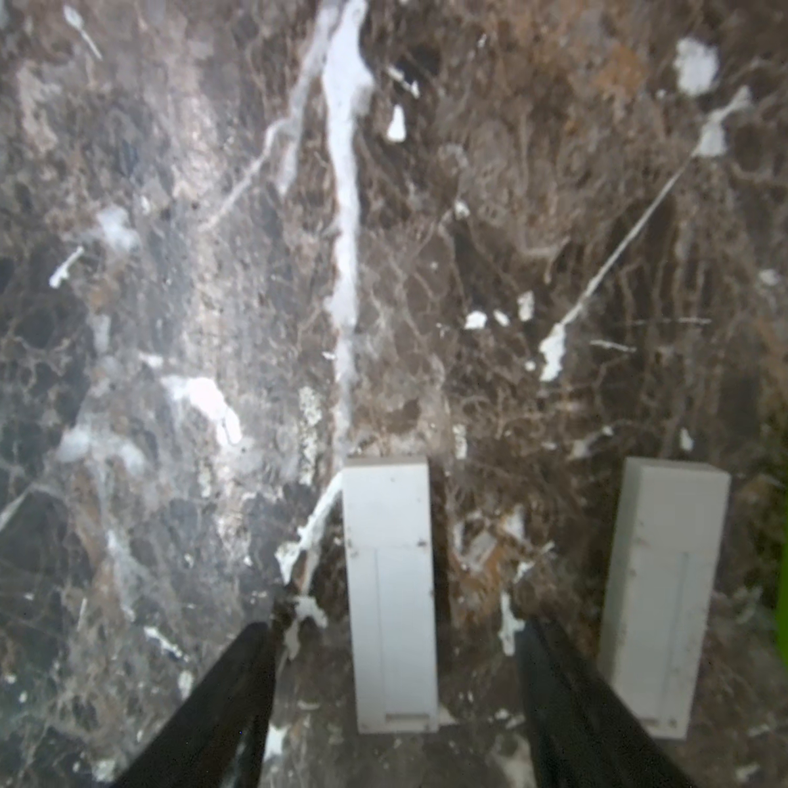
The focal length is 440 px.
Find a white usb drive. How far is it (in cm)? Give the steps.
Position in the image: (389, 586)
Opposite edges: (385, 459), (405, 732)
Apparent size = sqrt((405 - 385)^2 + (732 - 459)^2) = 274 px
Real size ≈ 6.1 cm
Distance = focal length * real size / apparent size = 440 * 6.1 / 274 = 9.8 cm
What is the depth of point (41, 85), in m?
0.087
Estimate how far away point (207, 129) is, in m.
0.087
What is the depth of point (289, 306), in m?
0.092
